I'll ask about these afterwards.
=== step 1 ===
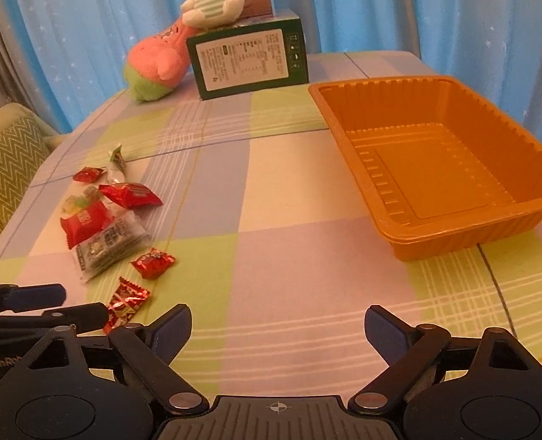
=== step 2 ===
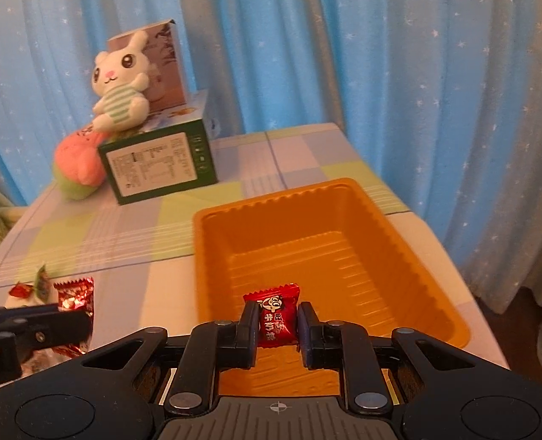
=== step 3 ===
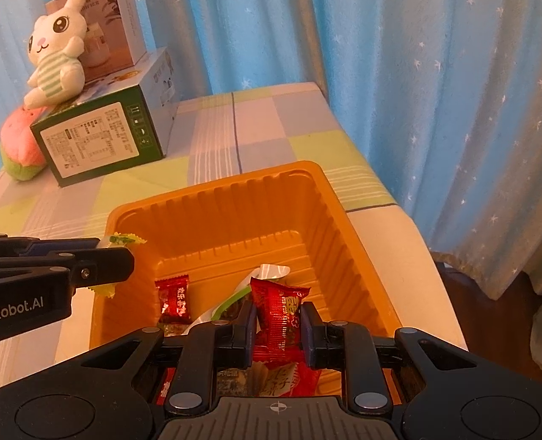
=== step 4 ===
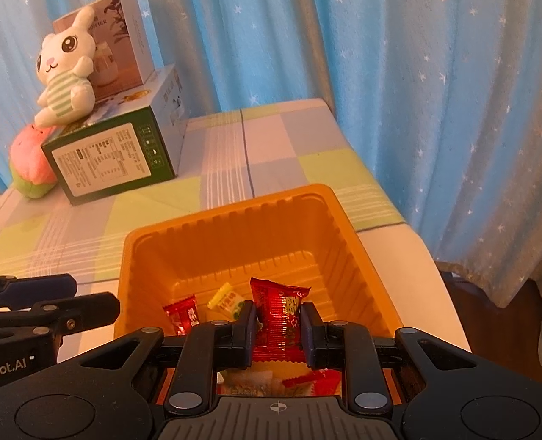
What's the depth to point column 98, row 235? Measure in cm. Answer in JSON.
{"answer_cm": 40.9}
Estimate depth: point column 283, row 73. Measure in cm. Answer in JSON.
{"answer_cm": 67.9}
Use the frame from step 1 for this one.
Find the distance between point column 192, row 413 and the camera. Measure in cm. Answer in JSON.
{"answer_cm": 5.3}
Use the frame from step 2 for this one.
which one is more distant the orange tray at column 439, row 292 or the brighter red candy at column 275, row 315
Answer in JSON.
{"answer": "orange tray"}
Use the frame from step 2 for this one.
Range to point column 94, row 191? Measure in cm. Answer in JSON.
{"answer_cm": 63.6}
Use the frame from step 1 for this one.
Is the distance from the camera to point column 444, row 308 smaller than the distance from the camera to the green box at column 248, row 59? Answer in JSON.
{"answer": true}
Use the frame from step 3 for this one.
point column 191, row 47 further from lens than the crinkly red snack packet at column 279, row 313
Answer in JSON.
{"answer": true}
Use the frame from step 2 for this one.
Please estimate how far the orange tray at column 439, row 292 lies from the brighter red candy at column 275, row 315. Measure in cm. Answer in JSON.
{"answer_cm": 19.4}
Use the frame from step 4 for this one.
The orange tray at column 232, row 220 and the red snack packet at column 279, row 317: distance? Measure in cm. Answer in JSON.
{"answer_cm": 18.6}
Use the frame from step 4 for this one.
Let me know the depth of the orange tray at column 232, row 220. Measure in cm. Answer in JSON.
{"answer_cm": 31.3}
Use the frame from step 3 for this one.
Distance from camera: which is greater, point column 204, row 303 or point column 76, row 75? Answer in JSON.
{"answer": "point column 76, row 75"}
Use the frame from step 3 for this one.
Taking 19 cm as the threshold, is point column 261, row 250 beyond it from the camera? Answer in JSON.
{"answer": true}
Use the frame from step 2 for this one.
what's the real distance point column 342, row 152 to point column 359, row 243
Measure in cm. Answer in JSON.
{"answer_cm": 29.2}
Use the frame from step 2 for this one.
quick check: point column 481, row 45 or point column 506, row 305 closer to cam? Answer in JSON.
{"answer": "point column 481, row 45"}
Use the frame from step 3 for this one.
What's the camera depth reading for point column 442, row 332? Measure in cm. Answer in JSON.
{"answer_cm": 23.2}
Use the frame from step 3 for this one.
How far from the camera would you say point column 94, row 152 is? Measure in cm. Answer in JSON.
{"answer_cm": 43.0}
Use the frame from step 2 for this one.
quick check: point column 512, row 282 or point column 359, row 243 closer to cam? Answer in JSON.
{"answer": "point column 359, row 243"}
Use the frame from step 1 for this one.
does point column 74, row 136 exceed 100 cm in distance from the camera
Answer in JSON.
{"answer": false}
